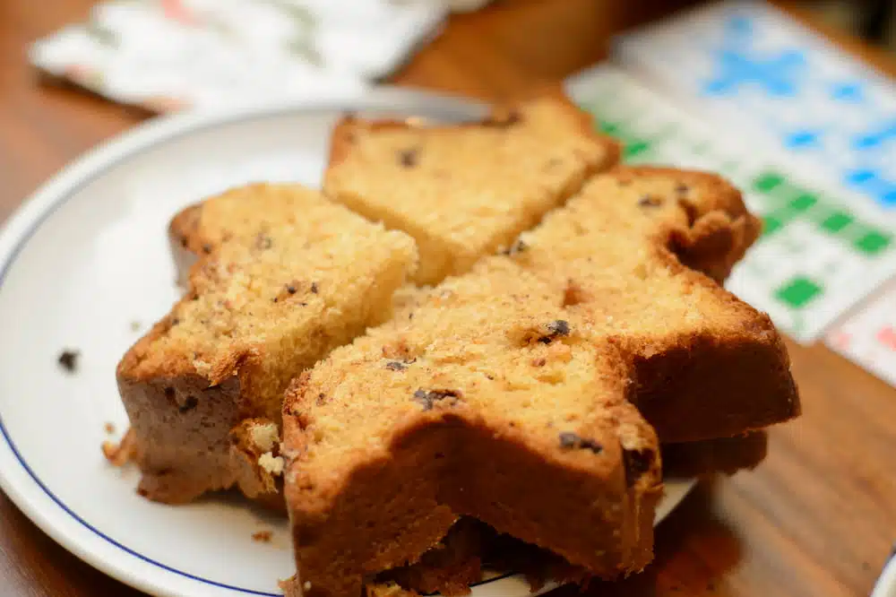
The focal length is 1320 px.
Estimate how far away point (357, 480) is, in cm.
28.7
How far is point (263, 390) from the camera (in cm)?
31.4
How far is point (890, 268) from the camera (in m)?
0.41
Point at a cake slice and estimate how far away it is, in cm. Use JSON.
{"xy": [252, 333], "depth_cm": 31.5}
